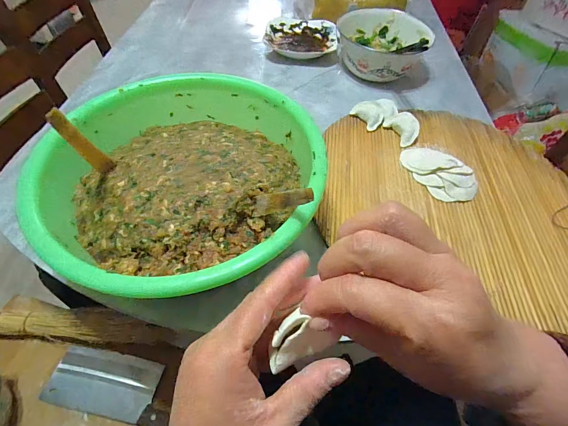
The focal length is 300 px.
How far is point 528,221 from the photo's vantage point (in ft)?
1.467

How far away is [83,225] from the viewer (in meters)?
0.361

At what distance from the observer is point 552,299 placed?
0.379 metres

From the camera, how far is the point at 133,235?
33.3 cm

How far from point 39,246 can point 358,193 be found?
39.4cm

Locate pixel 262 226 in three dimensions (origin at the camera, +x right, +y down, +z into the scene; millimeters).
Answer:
(-25, 16, 350)

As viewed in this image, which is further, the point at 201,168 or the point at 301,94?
the point at 301,94

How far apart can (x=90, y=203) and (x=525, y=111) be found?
141.2 cm

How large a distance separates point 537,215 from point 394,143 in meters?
0.238

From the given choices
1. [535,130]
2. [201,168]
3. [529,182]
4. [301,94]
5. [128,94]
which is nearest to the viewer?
[201,168]

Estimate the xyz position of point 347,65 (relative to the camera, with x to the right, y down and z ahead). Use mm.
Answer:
(140, -327, 670)

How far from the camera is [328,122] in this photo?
57.0 cm

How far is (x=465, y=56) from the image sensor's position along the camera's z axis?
1709mm

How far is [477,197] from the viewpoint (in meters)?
0.467

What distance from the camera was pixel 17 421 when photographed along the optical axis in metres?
0.494

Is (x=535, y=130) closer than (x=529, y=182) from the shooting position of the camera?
No

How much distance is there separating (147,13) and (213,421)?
101.5cm

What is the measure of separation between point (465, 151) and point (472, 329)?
19.37 inches

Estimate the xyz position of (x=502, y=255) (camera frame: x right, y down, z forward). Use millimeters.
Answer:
(299, 58, 415)

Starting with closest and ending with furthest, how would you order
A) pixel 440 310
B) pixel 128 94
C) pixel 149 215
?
pixel 440 310 < pixel 149 215 < pixel 128 94

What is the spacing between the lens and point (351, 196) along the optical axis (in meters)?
0.463

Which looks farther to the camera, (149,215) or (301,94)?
(301,94)

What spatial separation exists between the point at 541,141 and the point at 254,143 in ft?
3.789
